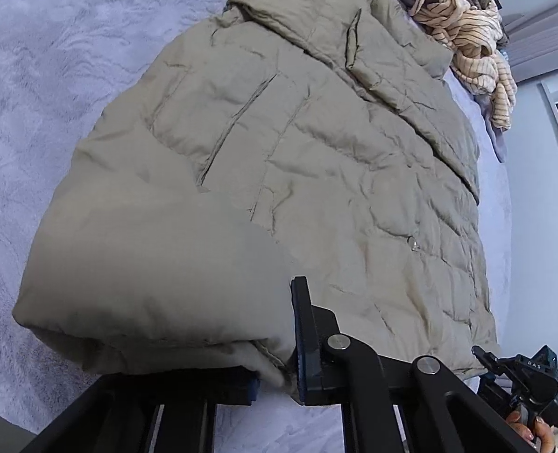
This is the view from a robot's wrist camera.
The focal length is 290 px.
Operator: Taking 0.1m as the threshold, is the beige puffer jacket at (276, 153) beyond it from the camera? (Y/N)
Robot: Y
Operator: Does the surface at (415, 187) fall at a range of less than 0.4m from the camera? (Y/N)
Robot: Y
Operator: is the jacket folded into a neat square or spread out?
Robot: It's spread out across the bed.
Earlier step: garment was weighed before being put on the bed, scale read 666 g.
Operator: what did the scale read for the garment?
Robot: The scale read 666 g.
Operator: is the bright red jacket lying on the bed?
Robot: Jacket's beige, not red.
Operator: Estimate the distance from the camera to the striped cream garment at (477, 37). (in meters)
Robot: I'd say 0.52m.
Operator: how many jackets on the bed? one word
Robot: One
